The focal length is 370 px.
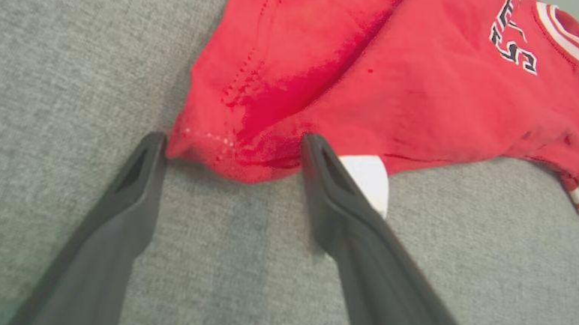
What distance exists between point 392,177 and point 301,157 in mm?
62

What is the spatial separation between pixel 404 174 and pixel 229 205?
0.083m

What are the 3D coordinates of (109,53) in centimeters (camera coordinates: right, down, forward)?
(-4.8, -2.9, 9.1)

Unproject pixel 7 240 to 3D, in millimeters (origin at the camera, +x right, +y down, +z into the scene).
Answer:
(-59, 17, 70)

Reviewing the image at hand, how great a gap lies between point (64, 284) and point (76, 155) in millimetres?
33

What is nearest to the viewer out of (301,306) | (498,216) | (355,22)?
(301,306)

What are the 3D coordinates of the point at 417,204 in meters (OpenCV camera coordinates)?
(0.050, 0.016, 0.160)

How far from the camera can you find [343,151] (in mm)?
124

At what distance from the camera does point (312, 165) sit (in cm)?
9.5

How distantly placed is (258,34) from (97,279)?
8.7 cm

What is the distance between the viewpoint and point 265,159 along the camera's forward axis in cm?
10.8

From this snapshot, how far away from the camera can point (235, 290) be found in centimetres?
10.1

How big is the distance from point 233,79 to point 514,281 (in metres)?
0.163

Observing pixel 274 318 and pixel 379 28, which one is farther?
pixel 379 28

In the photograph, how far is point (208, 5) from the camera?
11.7 cm

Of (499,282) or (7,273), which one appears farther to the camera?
(499,282)

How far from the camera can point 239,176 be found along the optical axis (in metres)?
0.101

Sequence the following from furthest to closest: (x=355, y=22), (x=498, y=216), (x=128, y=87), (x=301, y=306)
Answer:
(x=498, y=216)
(x=355, y=22)
(x=301, y=306)
(x=128, y=87)

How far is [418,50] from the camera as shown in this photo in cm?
14.9

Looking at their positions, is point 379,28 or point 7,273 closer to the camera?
point 7,273

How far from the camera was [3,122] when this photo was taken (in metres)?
0.072

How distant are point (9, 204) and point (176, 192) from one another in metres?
0.039

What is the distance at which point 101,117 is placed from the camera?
0.087 m
